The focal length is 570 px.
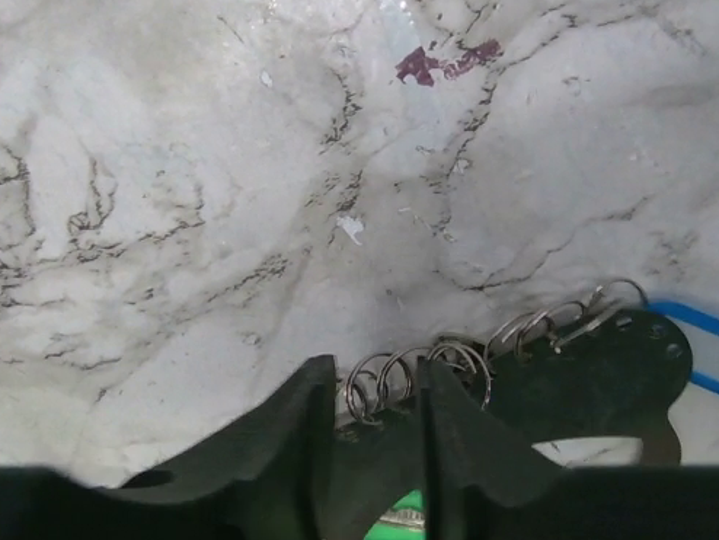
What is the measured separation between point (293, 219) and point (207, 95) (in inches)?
1.55

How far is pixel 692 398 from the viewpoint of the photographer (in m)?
0.161

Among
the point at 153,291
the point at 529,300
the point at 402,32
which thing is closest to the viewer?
the point at 402,32

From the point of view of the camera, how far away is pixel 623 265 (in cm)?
15.0

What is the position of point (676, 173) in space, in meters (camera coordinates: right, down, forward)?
(0.079, -0.024, 0.137)

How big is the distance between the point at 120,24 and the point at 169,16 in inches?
0.56

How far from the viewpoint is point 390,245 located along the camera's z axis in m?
0.162

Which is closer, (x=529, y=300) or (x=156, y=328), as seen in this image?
(x=529, y=300)

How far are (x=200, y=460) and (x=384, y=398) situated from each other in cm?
10.8

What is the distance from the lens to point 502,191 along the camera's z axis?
0.149 m

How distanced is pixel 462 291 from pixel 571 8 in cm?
7.7

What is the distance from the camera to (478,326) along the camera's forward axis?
0.547 ft

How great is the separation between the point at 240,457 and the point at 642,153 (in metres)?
0.118

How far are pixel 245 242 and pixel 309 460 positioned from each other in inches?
3.34

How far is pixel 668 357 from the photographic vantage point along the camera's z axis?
154 mm

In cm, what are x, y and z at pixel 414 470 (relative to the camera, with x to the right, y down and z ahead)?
(1.8, 6.7, 18.7)

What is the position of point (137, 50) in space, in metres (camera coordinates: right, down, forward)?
(-0.058, -0.057, 0.155)

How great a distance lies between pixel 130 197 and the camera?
0.174 metres

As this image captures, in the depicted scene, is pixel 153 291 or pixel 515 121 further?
pixel 153 291

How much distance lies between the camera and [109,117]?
165 mm

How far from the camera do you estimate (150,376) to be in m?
0.202

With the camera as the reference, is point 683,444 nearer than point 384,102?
No

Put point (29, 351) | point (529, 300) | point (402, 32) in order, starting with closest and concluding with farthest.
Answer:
1. point (402, 32)
2. point (529, 300)
3. point (29, 351)
